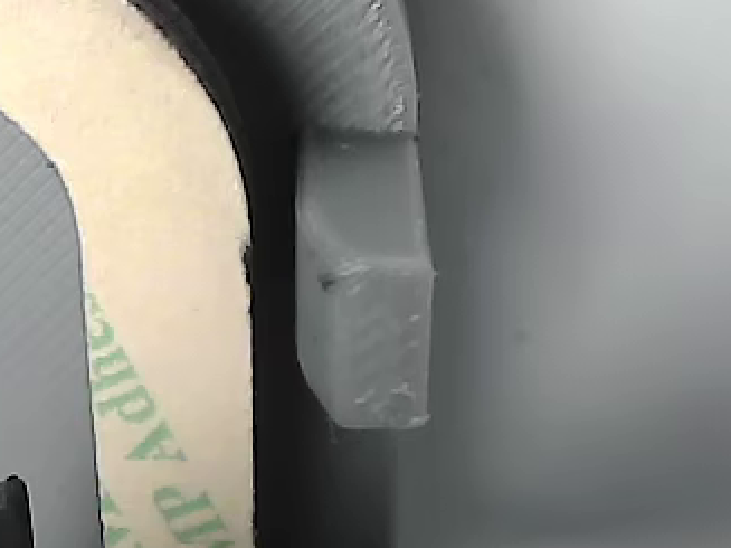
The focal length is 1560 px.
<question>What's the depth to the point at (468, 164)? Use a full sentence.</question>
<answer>From where the picture was taken, the point at (468, 164) is about 16.4 cm away.</answer>
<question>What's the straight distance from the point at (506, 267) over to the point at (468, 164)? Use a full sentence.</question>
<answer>A string stretched from the point at (506, 267) to the point at (468, 164) would measure 1.3 cm.</answer>
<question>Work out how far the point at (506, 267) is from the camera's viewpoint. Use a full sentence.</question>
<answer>The point at (506, 267) is at a depth of 17.0 cm.</answer>
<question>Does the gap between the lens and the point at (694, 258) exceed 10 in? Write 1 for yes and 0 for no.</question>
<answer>0</answer>
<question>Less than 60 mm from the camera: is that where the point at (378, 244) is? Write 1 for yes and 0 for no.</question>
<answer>0</answer>
